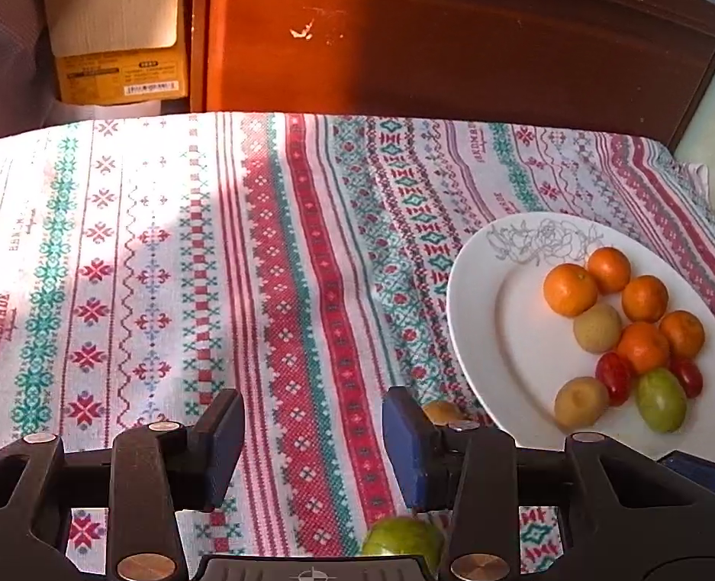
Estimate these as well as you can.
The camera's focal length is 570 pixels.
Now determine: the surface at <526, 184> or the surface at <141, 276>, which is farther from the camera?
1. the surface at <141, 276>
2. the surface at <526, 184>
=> 2. the surface at <526, 184>
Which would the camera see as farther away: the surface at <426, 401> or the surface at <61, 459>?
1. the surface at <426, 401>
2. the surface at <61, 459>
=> 1. the surface at <426, 401>
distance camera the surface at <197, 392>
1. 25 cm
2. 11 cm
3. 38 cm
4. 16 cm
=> 1. 25 cm
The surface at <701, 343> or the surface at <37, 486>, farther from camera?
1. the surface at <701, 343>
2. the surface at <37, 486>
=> 1. the surface at <701, 343>
